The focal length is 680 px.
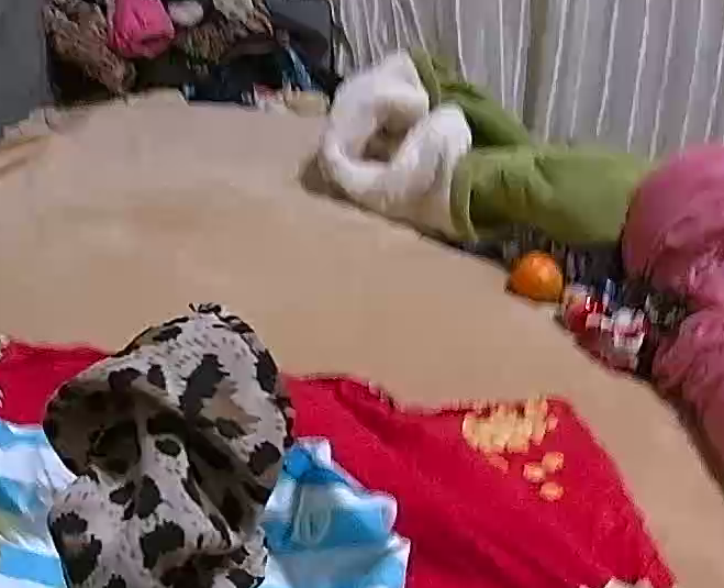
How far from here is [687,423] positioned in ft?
2.002

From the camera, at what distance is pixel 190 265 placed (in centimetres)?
71.9

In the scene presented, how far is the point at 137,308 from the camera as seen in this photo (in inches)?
24.24

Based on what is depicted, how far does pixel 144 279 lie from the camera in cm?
67.2

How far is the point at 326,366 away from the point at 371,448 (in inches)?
6.82

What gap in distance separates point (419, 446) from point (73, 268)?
430mm

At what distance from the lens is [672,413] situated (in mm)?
623

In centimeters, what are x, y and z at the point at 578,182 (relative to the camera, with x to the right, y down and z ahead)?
(27.5, -14.2, 80.7)

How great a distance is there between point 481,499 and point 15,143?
3.366 ft

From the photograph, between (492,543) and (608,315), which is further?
(608,315)

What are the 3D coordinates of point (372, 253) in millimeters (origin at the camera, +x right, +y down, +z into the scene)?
(15, -50, 841)

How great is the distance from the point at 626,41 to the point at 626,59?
7.4 centimetres

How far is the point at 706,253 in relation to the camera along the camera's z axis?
2.163 ft

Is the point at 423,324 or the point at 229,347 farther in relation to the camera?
the point at 423,324

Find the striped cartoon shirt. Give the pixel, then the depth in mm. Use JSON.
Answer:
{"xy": [334, 555], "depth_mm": 337}

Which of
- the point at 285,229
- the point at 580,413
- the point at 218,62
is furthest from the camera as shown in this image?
the point at 218,62

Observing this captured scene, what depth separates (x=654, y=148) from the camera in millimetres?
2560

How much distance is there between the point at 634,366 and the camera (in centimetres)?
67.2
